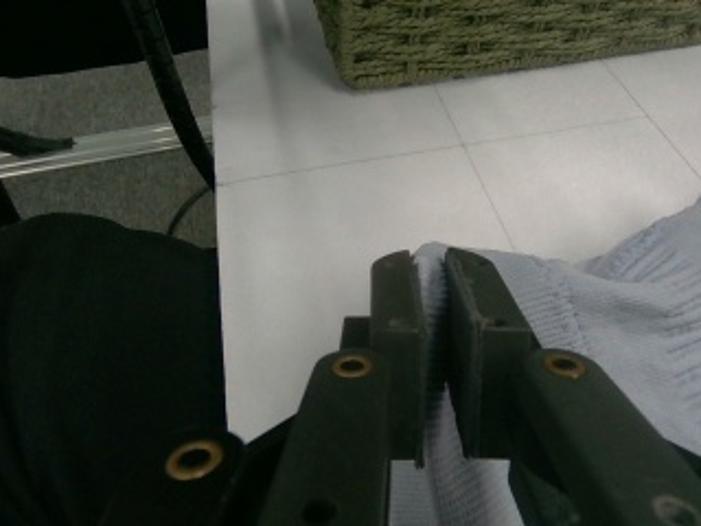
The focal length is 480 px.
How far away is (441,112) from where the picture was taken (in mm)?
220

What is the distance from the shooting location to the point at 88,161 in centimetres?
115.7

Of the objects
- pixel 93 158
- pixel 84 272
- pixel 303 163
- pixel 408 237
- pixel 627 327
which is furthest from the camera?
pixel 93 158

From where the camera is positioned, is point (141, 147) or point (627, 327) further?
point (141, 147)

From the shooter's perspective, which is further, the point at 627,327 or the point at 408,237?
the point at 408,237

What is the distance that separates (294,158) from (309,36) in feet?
0.30

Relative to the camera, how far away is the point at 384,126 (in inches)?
8.55

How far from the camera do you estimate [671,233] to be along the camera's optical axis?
0.13m

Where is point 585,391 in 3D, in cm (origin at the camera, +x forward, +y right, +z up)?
(6.2, 3.2, -1.7)

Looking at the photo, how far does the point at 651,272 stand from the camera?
4.88 inches

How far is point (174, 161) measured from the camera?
1.15m

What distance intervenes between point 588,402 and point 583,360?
1.1cm

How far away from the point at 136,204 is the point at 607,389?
1147 millimetres

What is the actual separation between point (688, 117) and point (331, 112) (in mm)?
168

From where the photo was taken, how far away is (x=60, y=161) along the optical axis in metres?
1.15

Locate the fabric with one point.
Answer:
(430, 288)

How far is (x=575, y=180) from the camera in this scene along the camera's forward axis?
0.19m

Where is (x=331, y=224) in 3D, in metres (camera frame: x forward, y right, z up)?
(0.188, -0.007, 0.015)
